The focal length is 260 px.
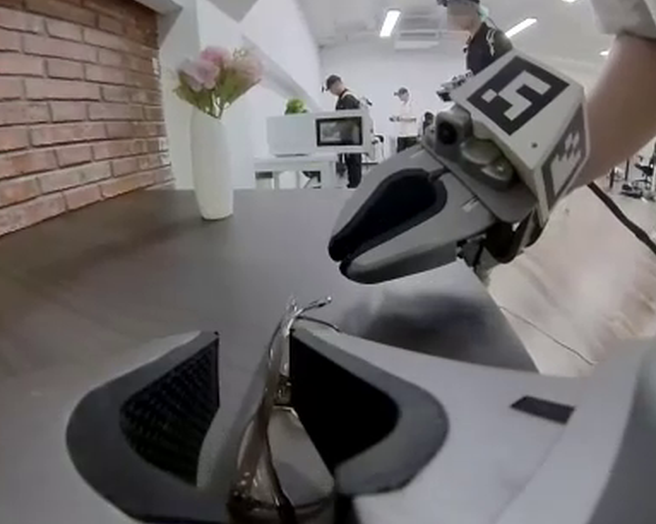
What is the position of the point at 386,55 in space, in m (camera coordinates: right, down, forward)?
(1.428, -4.004, 4.248)

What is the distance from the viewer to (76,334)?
0.498 feet

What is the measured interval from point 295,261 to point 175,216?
30.3 centimetres

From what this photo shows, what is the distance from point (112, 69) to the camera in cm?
45.3

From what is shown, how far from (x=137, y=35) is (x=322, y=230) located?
963mm

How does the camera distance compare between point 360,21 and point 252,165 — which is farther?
point 360,21

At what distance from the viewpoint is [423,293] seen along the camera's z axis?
0.26 metres

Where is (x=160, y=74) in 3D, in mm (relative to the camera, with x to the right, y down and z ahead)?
(-617, -709, 665)

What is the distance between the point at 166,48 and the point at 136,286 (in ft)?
3.26

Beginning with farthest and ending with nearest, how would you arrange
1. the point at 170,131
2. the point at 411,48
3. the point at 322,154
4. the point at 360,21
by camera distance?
the point at 411,48, the point at 360,21, the point at 322,154, the point at 170,131

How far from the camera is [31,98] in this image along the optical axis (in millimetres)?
252

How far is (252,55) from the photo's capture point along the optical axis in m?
0.31

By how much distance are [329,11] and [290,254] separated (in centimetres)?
507.8

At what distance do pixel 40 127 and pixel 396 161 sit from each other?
2.466 feet

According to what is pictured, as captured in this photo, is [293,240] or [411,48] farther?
[411,48]

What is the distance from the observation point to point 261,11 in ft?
4.11

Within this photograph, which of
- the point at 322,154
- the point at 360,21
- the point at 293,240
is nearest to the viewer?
the point at 293,240

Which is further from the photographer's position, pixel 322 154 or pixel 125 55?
pixel 322 154

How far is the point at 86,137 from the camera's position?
44.2 centimetres

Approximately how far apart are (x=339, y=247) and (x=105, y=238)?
1.272 ft

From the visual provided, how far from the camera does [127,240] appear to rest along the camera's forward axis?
326 millimetres

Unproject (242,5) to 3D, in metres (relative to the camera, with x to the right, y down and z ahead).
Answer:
(-0.321, -1.161, 0.762)

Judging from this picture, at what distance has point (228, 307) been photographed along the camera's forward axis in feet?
0.72
